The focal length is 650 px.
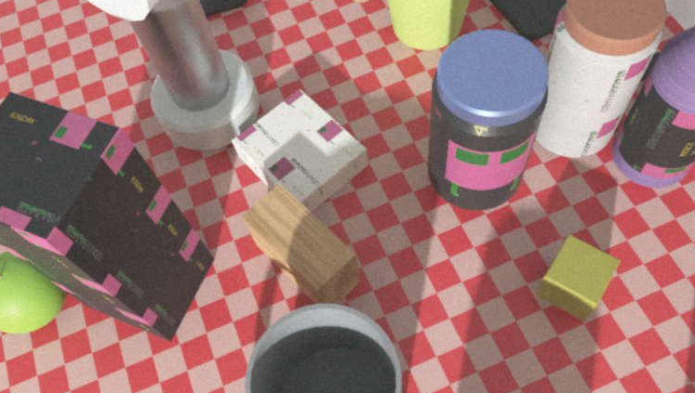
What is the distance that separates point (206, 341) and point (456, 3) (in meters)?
0.333

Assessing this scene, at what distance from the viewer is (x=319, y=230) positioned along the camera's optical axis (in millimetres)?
451

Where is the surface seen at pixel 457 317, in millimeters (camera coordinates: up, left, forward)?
(-87, -79, 469)

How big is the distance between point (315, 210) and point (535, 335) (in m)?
0.190

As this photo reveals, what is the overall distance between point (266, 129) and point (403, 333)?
0.195m

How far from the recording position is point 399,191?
0.519 metres

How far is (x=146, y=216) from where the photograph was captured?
39.1 centimetres

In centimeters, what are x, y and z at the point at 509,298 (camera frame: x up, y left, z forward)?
(-7.4, -11.8, 47.2)

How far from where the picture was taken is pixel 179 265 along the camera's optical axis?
0.451 metres

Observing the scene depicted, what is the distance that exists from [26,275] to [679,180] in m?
0.490

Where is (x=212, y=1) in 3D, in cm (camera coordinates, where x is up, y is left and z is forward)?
(18.9, 13.1, 62.3)

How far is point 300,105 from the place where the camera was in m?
0.534

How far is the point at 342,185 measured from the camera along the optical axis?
1.721ft

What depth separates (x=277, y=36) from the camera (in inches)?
23.85

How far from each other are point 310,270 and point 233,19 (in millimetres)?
300

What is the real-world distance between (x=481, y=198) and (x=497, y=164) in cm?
4.9

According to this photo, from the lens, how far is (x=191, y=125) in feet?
1.718

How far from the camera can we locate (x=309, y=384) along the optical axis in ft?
1.481
